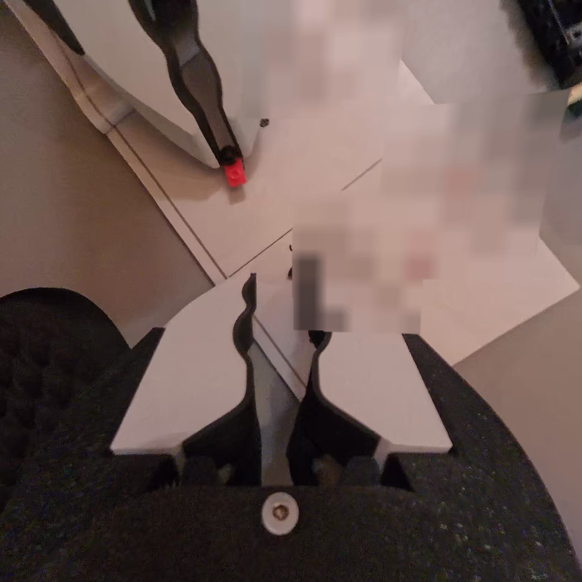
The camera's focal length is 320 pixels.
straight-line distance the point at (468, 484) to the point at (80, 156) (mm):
202
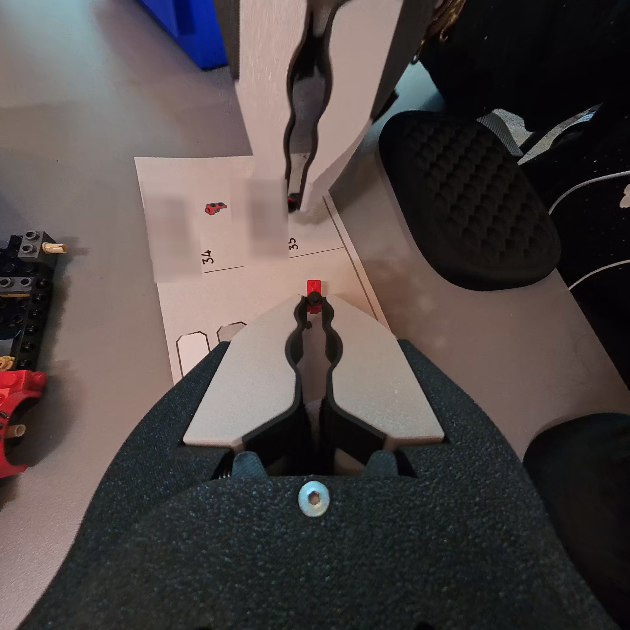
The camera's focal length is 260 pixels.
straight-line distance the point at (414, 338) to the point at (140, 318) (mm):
163
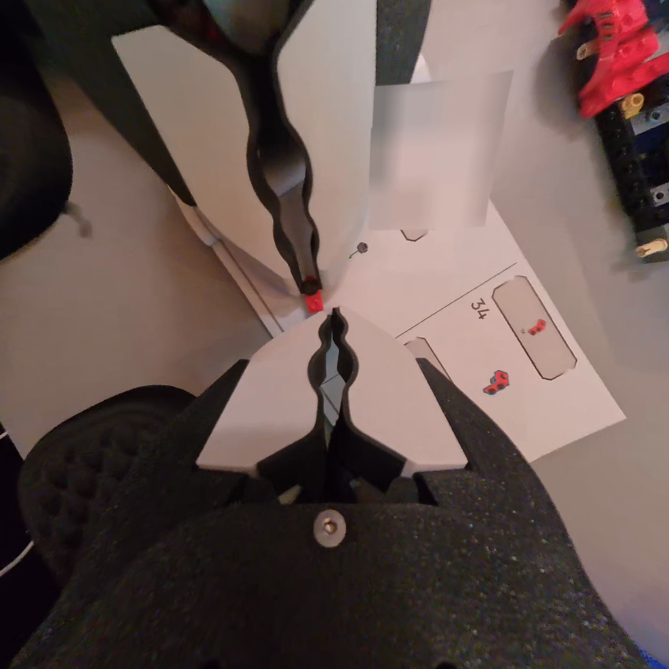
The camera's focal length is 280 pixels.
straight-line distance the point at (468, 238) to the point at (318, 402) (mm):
114
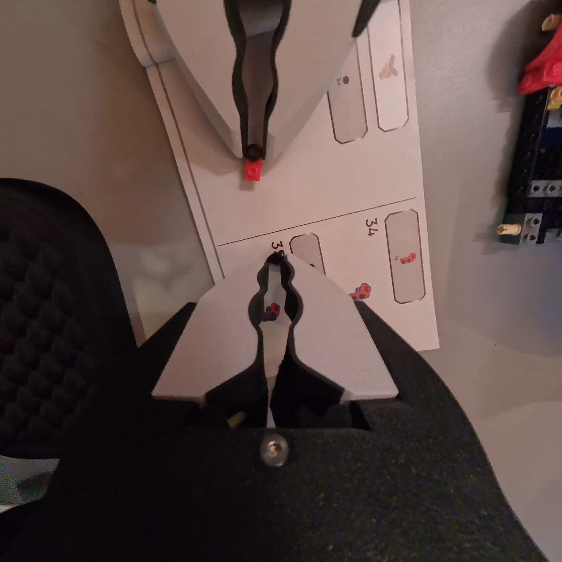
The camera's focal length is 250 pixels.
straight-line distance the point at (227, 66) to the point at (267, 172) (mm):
53
